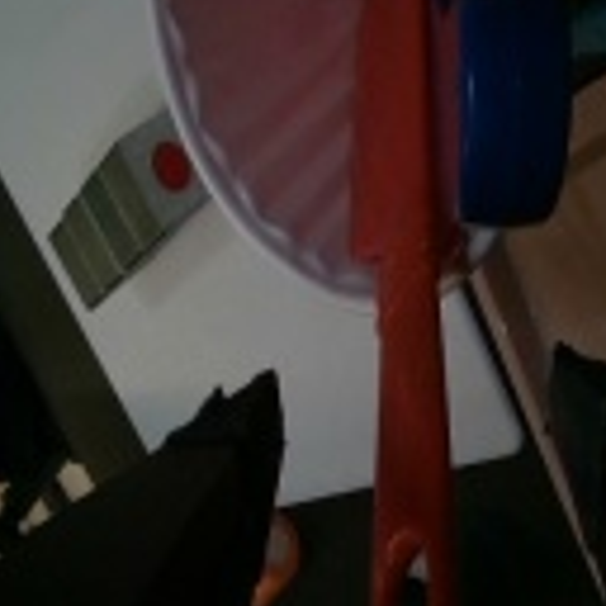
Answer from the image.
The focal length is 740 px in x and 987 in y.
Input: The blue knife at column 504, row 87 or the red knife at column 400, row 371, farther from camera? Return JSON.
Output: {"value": "red knife"}
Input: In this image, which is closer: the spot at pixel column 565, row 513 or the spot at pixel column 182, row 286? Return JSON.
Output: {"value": "spot at pixel column 565, row 513"}
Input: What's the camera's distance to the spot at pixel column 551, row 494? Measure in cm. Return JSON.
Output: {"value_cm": 31.4}
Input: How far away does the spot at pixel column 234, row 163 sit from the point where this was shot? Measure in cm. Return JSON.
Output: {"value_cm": 20.4}
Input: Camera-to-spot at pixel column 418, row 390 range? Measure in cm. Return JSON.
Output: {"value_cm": 13.7}
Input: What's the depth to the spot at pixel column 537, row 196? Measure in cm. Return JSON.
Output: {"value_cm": 9.7}
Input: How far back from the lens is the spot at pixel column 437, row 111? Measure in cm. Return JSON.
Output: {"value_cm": 16.8}
